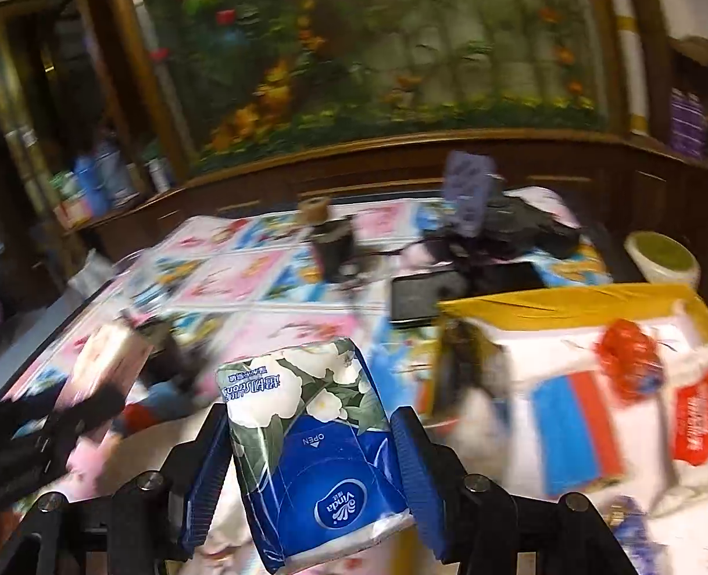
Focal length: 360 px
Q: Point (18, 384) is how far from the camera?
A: 342 millimeters.
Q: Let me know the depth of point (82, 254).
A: 1786 millimeters.
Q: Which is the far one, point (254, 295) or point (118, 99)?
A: Point (118, 99).
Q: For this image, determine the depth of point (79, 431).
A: 135 millimeters.
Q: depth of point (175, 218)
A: 1525 millimeters.
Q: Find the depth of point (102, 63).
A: 1140 millimeters.
